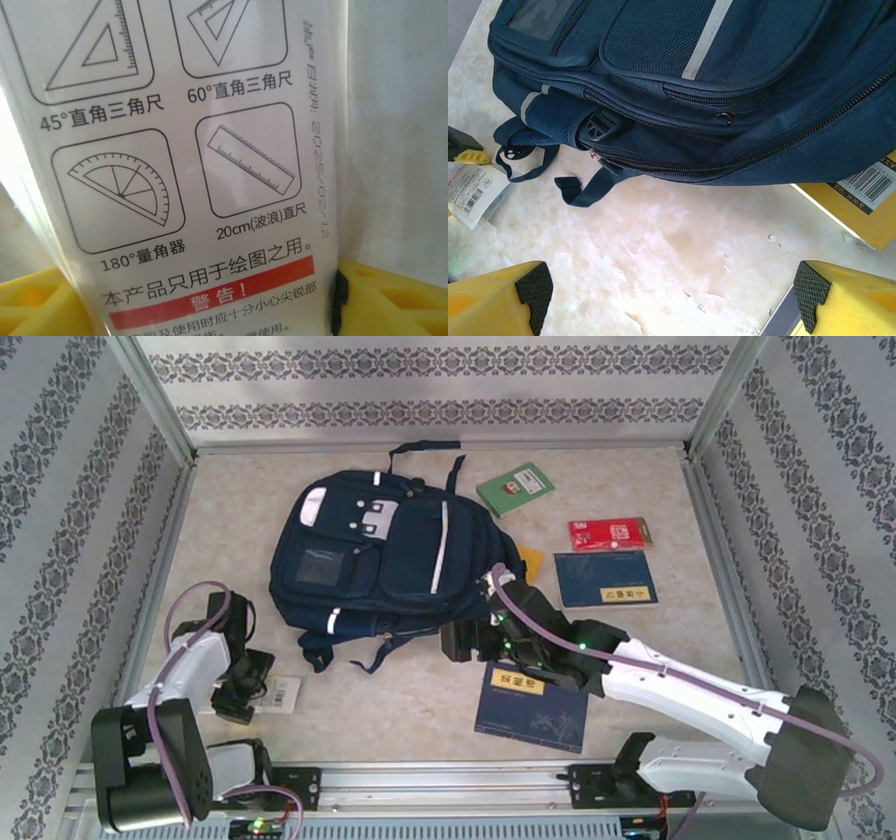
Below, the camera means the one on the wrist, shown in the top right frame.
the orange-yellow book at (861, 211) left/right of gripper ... right
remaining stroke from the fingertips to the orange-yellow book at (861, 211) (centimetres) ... 8.7
